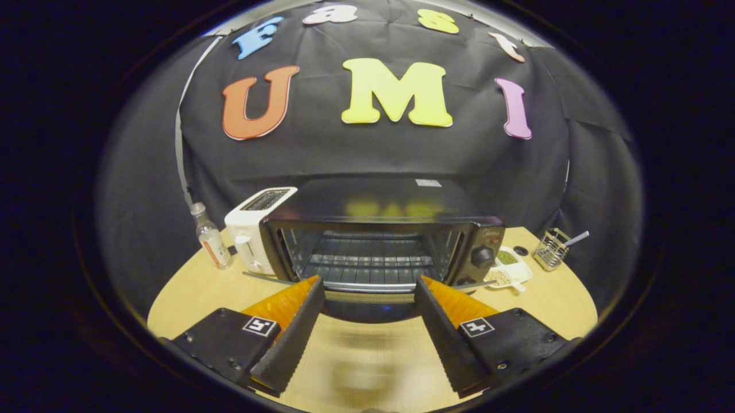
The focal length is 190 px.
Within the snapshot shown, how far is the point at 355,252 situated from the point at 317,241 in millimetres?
88

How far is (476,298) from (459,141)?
52.7 cm

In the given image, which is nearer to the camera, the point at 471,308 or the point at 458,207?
the point at 471,308

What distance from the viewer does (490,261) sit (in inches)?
8.24

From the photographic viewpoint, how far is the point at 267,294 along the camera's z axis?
294 mm

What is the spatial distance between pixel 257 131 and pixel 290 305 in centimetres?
62.8

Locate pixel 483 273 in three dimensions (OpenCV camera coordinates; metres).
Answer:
(0.174, 0.117, 0.236)

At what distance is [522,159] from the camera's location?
1.766 ft

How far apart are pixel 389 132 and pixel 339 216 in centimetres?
41.7

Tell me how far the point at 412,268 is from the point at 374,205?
0.561ft

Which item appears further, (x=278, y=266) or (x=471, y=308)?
(x=278, y=266)

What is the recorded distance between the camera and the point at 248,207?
0.339 meters

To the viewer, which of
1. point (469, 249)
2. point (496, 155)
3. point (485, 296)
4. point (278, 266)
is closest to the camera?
point (469, 249)

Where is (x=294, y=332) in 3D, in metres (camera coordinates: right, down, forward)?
(-0.042, 0.075, 0.069)

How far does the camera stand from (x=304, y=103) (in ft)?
1.525

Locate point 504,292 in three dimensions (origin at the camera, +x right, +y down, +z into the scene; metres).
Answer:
(0.284, 0.207, 0.279)

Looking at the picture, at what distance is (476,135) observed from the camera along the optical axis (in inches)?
20.17

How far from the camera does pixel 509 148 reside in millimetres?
522

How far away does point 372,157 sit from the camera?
54.4 cm

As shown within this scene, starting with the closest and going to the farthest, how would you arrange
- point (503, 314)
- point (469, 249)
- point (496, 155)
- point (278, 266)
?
point (503, 314), point (469, 249), point (278, 266), point (496, 155)

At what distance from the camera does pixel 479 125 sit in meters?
0.499

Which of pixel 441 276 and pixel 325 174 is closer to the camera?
pixel 441 276

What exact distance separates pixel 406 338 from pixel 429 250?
0.213m
